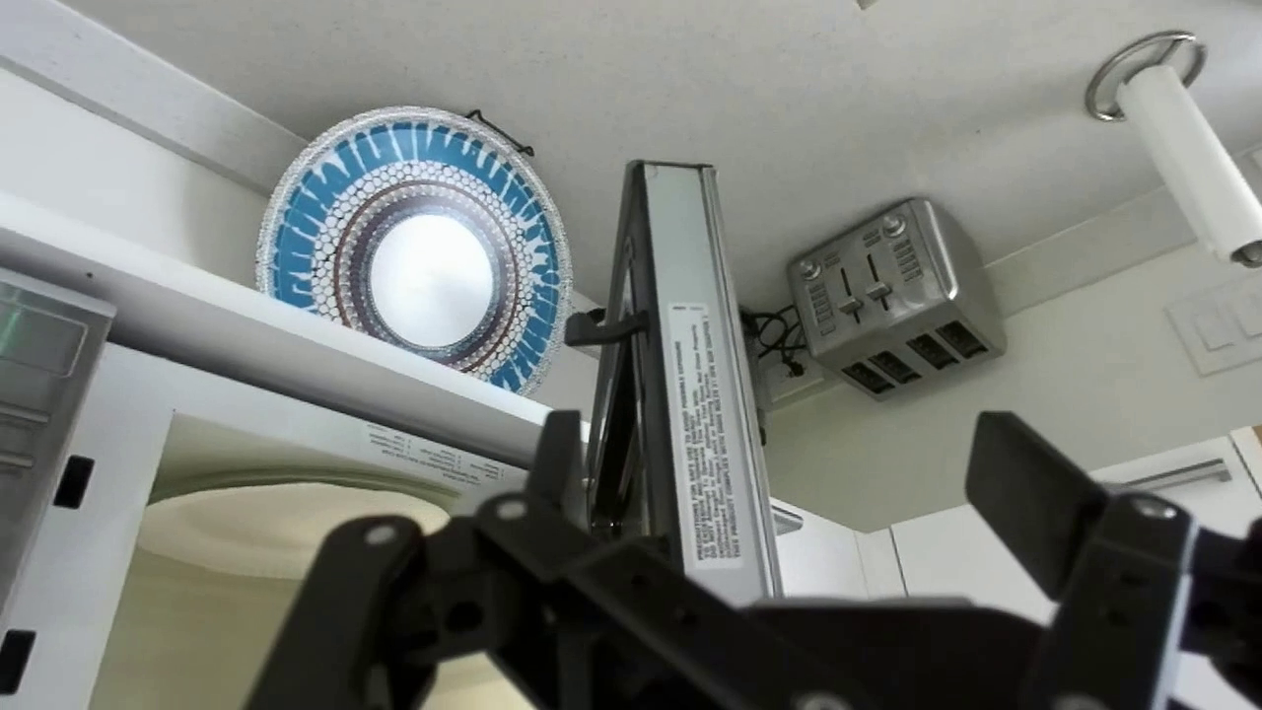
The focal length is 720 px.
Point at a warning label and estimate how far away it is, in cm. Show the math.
Location: (703, 464)
Edge pixels: (675, 439), (725, 433)
Size in the image = √((725 - 675)² + (439 - 433)²) = 50 px
Real size ≈ 1.7 cm
Depth = focal length · real size / size in the image = 720 · 1.7 / 50 = 24.5 cm
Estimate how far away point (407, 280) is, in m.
0.90
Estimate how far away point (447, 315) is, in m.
0.94
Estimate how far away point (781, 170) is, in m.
1.05
